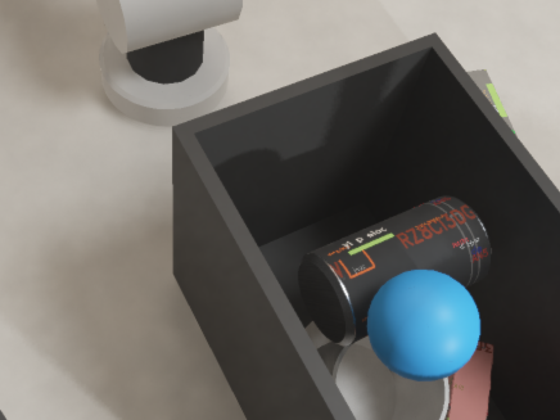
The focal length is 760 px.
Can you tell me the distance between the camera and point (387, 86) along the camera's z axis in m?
0.538

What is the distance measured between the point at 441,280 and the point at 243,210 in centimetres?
19.8

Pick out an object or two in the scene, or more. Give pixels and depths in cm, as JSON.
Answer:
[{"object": "can", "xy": [387, 253], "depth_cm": 48.8}, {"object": "ball", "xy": [423, 325], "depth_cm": 42.4}]

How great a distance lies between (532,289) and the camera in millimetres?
522

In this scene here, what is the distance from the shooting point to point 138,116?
2.343 feet

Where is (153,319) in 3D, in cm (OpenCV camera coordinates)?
(-10.6, 9.1, 63.2)

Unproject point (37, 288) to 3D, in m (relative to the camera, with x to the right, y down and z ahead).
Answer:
(-0.203, 0.066, 0.633)

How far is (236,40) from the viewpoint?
2.591 feet

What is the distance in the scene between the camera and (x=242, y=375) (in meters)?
0.554

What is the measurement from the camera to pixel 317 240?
68.3cm

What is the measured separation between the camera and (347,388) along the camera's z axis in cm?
59.5

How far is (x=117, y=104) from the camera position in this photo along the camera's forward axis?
2.358 ft
